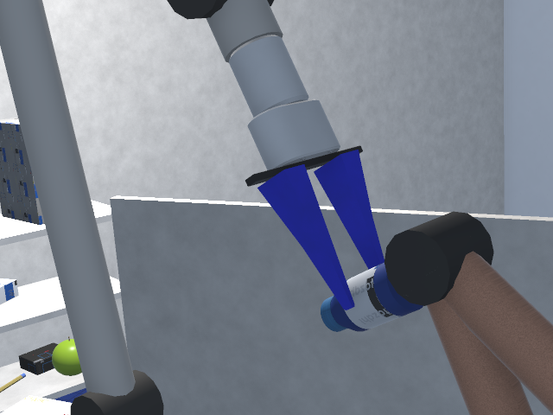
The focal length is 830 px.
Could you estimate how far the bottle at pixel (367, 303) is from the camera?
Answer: 25.4 inches
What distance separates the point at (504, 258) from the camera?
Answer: 47.3 inches
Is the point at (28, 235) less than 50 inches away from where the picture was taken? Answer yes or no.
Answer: no
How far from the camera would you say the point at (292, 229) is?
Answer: 26.3 inches
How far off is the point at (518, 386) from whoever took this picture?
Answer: 22.5 inches
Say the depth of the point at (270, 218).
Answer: 53.7 inches
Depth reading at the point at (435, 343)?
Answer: 50.6 inches
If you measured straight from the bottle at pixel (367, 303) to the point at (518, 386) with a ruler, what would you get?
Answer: 5.2 inches
